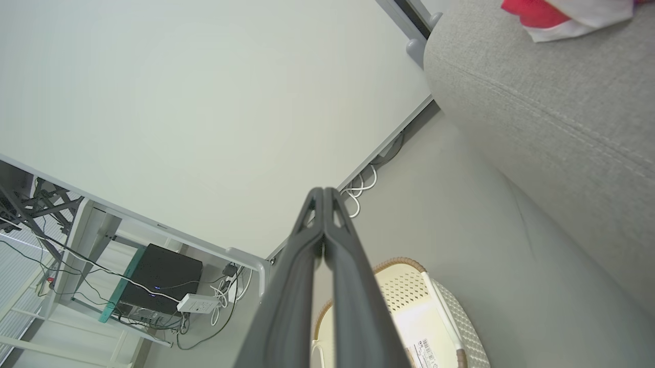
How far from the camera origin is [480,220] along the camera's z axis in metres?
0.524

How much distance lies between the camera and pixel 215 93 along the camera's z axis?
0.656m

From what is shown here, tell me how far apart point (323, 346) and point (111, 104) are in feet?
2.606

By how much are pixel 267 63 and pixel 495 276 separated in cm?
68.9

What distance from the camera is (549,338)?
13.90 inches

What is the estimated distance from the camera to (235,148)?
2.475 feet

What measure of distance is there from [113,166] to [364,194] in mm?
800

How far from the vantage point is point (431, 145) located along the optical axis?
74.3 centimetres

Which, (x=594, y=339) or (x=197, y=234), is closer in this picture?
(x=594, y=339)

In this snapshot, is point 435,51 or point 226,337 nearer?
point 435,51

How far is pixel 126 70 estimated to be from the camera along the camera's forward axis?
599 millimetres

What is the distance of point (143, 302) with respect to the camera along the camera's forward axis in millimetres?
1584

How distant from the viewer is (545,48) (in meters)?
0.196

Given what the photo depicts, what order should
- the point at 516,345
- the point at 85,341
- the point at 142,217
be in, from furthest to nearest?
the point at 85,341, the point at 142,217, the point at 516,345

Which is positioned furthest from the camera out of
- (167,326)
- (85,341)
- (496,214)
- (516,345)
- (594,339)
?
(85,341)

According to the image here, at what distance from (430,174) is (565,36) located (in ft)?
1.754

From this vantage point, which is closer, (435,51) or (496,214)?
(435,51)

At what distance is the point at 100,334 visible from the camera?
219.3cm

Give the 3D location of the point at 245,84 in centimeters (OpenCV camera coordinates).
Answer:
(-21.2, -26.0, 65.3)

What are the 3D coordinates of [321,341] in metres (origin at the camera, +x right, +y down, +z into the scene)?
(-0.010, 0.332, 0.515)

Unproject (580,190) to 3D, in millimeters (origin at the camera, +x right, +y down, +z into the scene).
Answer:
(190, 6, 178)

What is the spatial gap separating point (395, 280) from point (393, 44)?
576 millimetres

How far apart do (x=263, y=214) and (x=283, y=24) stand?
0.609 m
